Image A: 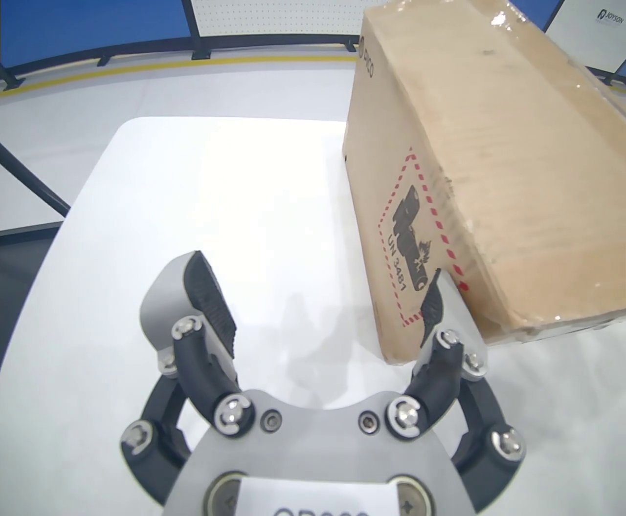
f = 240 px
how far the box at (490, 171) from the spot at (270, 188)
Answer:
25.5 centimetres
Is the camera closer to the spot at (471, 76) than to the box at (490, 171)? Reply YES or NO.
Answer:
NO
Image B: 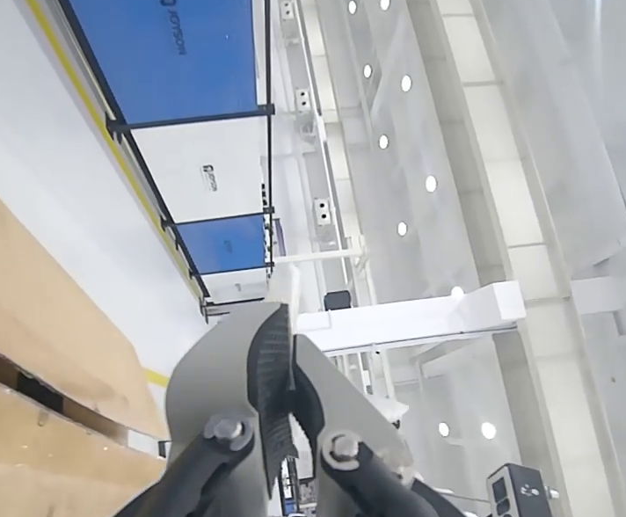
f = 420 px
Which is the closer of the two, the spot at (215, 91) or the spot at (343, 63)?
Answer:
the spot at (215, 91)
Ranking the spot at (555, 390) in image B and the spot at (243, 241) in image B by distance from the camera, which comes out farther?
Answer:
the spot at (555, 390) in image B
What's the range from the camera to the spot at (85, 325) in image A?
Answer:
21.6 centimetres
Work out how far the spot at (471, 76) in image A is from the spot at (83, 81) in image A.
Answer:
238.9 centimetres
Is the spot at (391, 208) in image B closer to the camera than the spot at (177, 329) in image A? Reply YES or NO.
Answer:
NO
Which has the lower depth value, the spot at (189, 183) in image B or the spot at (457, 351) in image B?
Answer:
the spot at (189, 183) in image B
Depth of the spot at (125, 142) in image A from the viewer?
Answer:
33.1 centimetres
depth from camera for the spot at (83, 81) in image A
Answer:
142.3 centimetres
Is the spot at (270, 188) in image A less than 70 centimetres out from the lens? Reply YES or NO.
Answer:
YES
